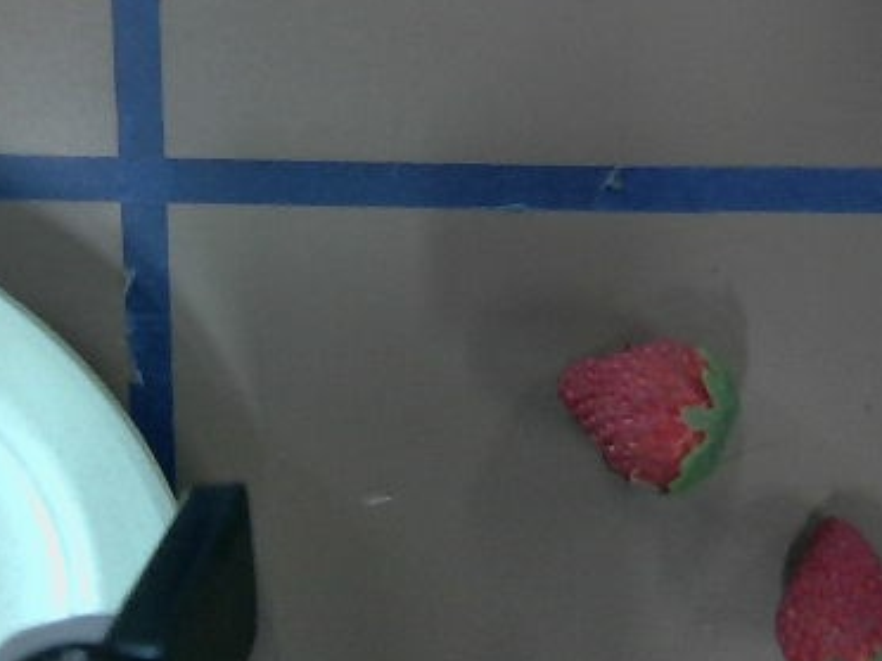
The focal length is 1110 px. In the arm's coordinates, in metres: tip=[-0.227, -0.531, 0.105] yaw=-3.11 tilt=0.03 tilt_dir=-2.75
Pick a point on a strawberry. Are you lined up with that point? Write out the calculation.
Strawberry: at (657, 406)
Going straight down, the gripper lands at: (550, 350)
Error right in the image ≈ 0.020 m
Error up in the image ≈ -0.005 m
Image right, in the arm's axes = (cos(yaw), sin(yaw)) = (cos(-3.11), sin(-3.11)) = (-1.000, -0.032)
Image up, in the arm's axes = (-sin(yaw), cos(yaw)) = (0.032, -1.000)
Move = error right × image right + error up × image up = 0.020 × (-1.000, -0.032) + (-0.005) × (0.032, -1.000) = (-0.020, 0.004) m
Target = tip + move = (-0.227, -0.531) + (-0.020, 0.004) = (-0.247, -0.527) m
Length of the move = √((-0.020)² + 0.004²) = 0.02040 m
Lined up (within 0.02 m)? 0.02040 ≥ 0.02, so no
